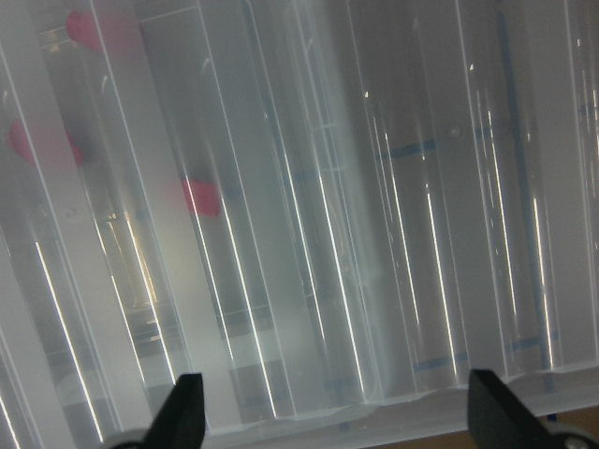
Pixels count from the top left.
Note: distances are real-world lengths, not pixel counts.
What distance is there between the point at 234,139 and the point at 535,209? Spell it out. One hundred ninety-eight millimetres.
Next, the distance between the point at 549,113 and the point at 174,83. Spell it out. Two hundred thirty-three millimetres.
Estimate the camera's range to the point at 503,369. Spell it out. Two hundred ninety-eight millimetres.
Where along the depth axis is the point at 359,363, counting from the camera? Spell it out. Three hundred two millimetres.
